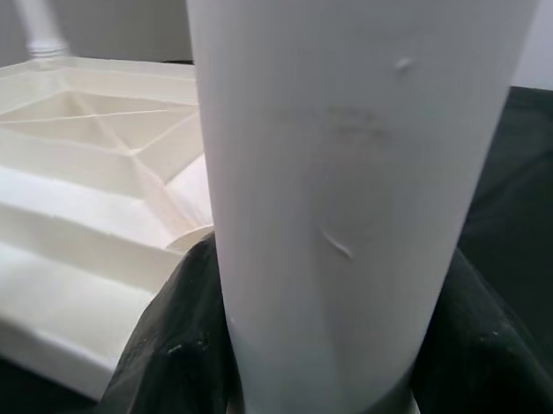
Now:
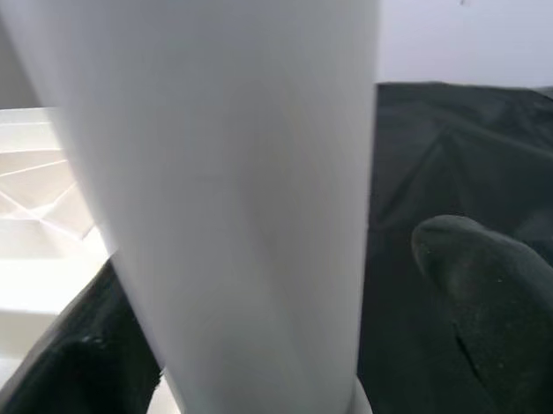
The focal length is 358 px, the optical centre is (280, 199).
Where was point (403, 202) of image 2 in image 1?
[523, 221]
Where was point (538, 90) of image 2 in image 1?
out of view
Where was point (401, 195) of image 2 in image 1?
[522, 213]
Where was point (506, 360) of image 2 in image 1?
out of view
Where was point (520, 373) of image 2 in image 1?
out of view
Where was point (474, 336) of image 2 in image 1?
on the gripper
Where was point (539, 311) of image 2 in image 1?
on the gripper
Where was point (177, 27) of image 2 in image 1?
out of view
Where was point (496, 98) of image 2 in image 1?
out of view
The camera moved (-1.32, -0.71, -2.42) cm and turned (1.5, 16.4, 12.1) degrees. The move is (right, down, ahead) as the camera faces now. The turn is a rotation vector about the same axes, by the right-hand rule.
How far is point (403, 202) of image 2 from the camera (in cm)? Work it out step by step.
Match in image 1: (523, 221)
Lens distortion: small
With the camera's turn undone = (523, 221) rotated by (-1.5, -16.4, -12.1) degrees = (396, 192)
Shift in y = 192 - 202 = -10 px
Pixels from centre = 192 - 199 = -7 px
Depth = (focal length · move down - pixels from centre · move ahead) / shift = (358 · (-0.71) - (-7) · (-2.42)) / (-10) = (-254.18 - 16.94) / (-10) = -271.12 / (-10) = 27.1 cm
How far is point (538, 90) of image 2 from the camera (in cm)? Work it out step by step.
Match in image 1: out of view, so can't triangulate
Estimated depth ≈ 44.3 cm
